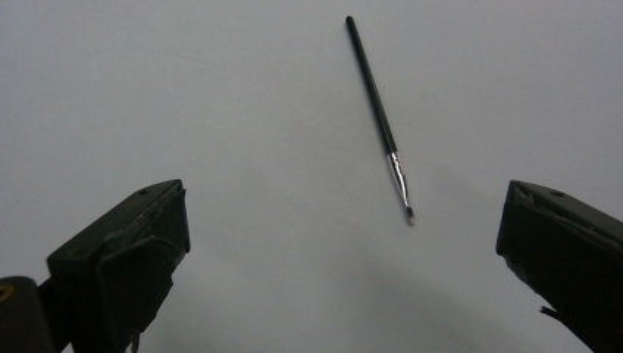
Query: Depth estimate for pixel (462, 44), please.
Result: 207 mm
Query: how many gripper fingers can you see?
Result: there are two gripper fingers in view.
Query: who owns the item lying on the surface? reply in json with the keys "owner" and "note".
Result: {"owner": null, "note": "can't tell who owns it from the photo"}
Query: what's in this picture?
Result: a thin dark-handled brush with a silvery metal part lies on a plain pale surface, with the gripper's dark fingers at the left and right edges.
Query: What is the depth value of the thin brush @ (378, 111)?
Result: 186 mm
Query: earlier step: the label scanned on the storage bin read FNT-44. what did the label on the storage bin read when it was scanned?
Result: it read FNT-44
